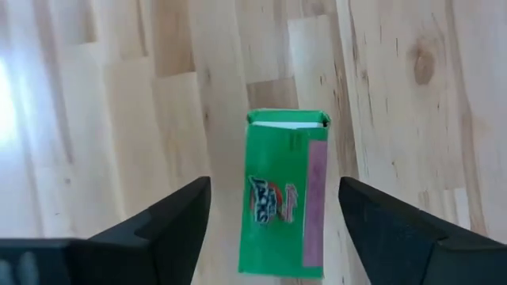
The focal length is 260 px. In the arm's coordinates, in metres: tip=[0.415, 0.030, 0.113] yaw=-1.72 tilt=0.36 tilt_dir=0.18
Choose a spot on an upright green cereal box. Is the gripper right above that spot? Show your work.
Upright green cereal box: pixel (283, 192)
Where the gripper would land: (278, 189)
Gap right in the picture: about 0.002 m
Gap up in the picture: about -0.001 m
Picture right, in the arm's axes = (cos(yaw), sin(yaw)) = (cos(-1.72), sin(-1.72)) = (-0.149, -0.989)
Picture up, in the arm's axes = (-sin(yaw), cos(yaw)) = (0.989, -0.149)
Move = gap right * picture right + gap up * picture up = 0.002 * (-0.149, -0.989) + (-0.001) * (0.989, -0.149) = (-0.001, -0.002) m
New position = tip + move = (0.415, 0.030) + (-0.001, -0.002) = (0.414, 0.028) m
Length of the move = sqrt((-0.001)^2 + (-0.002)^2) = 0.002 m
Lined up (within 0.02 m)? 0.002 < 0.02, so yes
